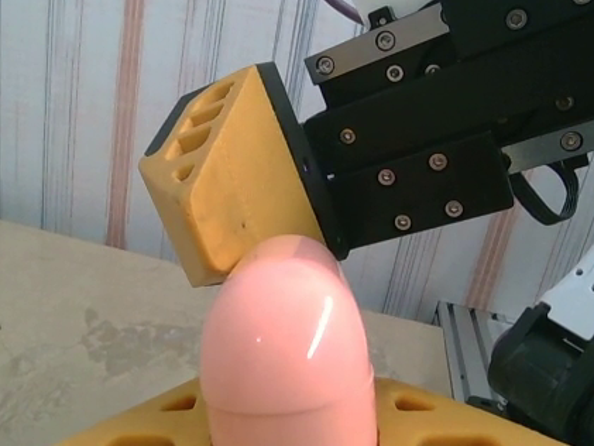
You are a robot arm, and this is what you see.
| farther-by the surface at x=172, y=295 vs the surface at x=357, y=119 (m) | 0.49 |
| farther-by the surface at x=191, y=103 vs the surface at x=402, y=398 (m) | 0.06 |
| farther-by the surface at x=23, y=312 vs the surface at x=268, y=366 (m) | 0.51 |
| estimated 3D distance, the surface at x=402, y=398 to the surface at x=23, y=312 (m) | 0.58 |
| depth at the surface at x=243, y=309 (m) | 0.07 |
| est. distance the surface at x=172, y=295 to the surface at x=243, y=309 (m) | 0.61 |
